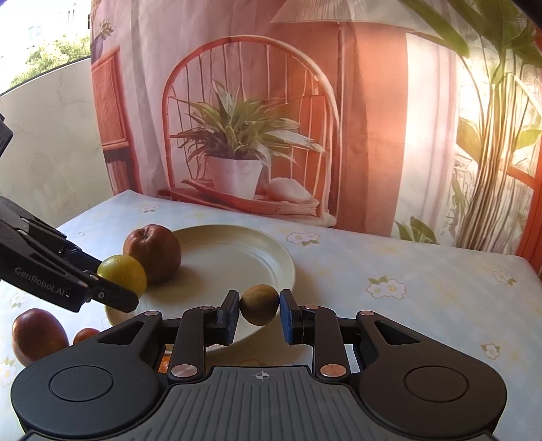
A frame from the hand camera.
* **estimated depth of the small brownish-yellow fruit at x=259, y=309:** 126 millimetres
* **nearer to lens (point x=119, y=260 / the printed backdrop at x=271, y=118):** point x=119, y=260
* **further back: the yellow-green round fruit at x=122, y=273 or the cream plate at x=257, y=244:** the cream plate
* **point x=53, y=163 to the brown-red apple at x=152, y=253 straight line:** 937 millimetres
* **Euclidean the printed backdrop at x=271, y=118–point x=119, y=260:** 347 millimetres
